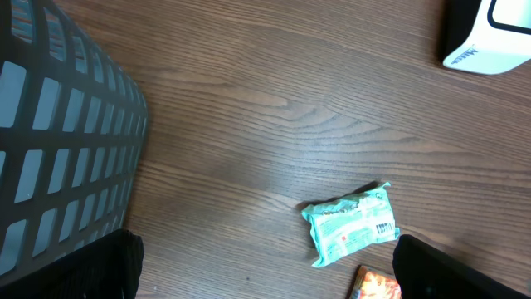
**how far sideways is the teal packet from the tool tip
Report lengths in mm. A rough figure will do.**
right 107mm

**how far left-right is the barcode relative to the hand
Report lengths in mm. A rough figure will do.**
right 151mm

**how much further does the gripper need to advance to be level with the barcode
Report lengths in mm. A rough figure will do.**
194mm

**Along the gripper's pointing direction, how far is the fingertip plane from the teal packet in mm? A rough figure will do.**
191mm

